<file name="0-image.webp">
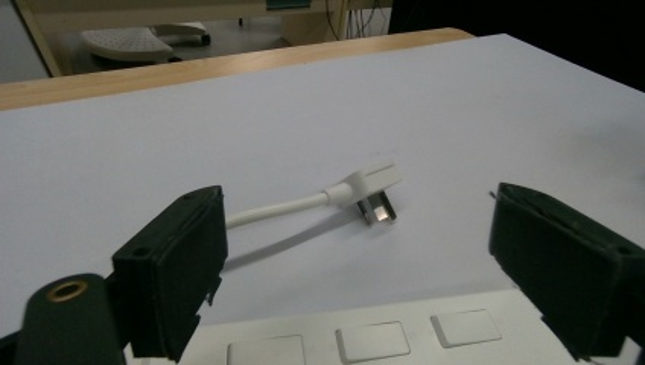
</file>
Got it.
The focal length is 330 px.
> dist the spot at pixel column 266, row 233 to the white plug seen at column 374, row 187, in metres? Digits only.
0.072
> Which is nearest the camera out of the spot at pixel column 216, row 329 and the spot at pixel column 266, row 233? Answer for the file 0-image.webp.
spot at pixel column 216, row 329
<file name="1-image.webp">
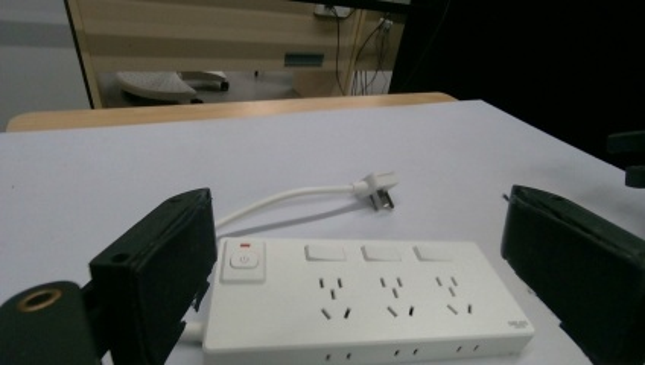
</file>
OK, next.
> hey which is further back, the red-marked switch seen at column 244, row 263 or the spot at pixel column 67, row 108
spot at pixel column 67, row 108
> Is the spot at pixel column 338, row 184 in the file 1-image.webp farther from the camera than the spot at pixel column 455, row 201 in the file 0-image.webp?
Yep.
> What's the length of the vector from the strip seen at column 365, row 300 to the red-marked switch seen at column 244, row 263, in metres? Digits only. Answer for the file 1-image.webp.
0.084
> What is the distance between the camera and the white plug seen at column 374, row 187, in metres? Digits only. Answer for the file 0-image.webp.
0.200
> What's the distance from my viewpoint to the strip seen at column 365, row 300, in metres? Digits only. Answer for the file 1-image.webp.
0.218
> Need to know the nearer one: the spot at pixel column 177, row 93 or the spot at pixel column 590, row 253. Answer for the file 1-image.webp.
spot at pixel column 590, row 253
